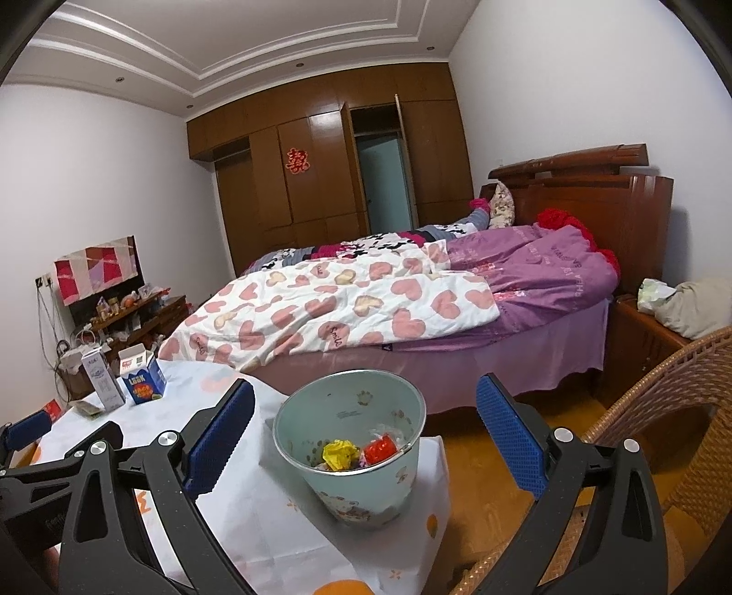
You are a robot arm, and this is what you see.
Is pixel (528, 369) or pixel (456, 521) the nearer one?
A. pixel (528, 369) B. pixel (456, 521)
B. pixel (456, 521)
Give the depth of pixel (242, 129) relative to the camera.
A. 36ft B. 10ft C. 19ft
B. 10ft
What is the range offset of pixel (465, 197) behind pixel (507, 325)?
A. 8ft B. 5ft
A. 8ft
